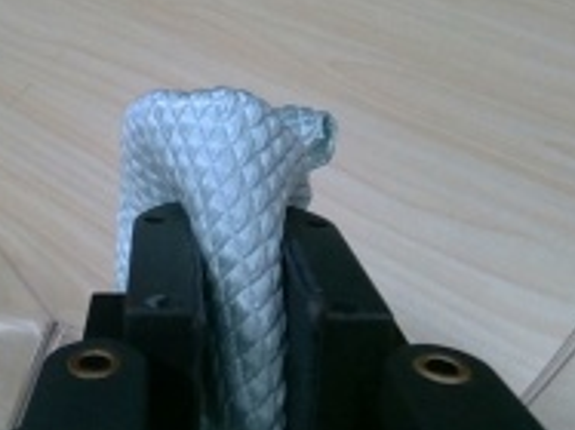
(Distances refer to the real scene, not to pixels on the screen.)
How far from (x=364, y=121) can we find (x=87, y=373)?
255 mm

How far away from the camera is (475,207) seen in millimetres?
284

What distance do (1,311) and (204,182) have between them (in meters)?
0.194

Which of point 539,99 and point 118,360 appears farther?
point 539,99

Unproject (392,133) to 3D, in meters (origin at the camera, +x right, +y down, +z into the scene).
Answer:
(0.044, -0.036, 0.305)

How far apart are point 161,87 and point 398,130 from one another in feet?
0.367

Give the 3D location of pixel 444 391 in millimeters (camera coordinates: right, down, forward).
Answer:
(15, 17, 69)

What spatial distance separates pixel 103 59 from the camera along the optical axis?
33.0 centimetres

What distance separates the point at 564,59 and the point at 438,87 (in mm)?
58

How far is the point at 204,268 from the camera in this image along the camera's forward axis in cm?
9.2

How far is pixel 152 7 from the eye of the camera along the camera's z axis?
1.152ft

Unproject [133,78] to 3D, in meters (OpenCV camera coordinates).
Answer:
(-0.076, -0.068, 0.323)

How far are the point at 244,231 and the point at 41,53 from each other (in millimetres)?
285

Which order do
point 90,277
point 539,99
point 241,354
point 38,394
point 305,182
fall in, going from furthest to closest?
point 539,99
point 90,277
point 305,182
point 241,354
point 38,394

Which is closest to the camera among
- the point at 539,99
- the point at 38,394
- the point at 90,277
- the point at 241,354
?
the point at 38,394

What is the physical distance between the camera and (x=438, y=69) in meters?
0.325

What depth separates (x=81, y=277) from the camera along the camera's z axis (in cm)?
26.3

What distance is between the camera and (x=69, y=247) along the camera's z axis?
27.0 centimetres

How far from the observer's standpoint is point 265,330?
88 millimetres

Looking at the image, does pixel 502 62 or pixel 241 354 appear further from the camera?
pixel 502 62

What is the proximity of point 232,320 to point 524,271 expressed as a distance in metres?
0.203

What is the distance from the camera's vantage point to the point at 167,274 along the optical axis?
0.265 ft

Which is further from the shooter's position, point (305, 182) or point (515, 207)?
point (515, 207)
